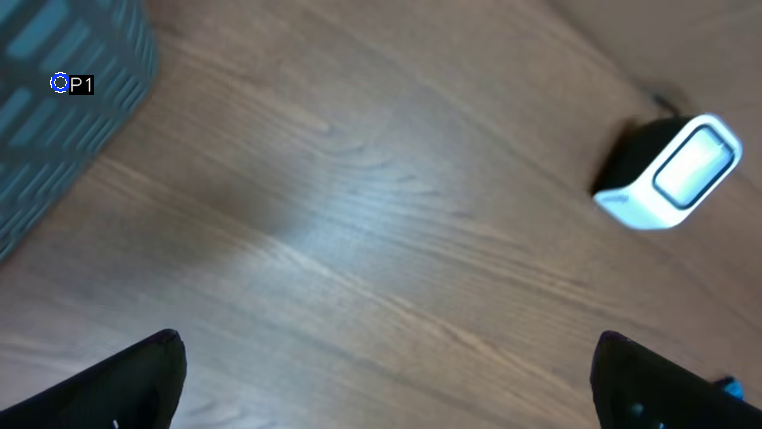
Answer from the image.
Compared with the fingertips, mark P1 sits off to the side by 15.0 cm left.
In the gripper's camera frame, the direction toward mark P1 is up.
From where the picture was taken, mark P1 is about 17.8 cm away.
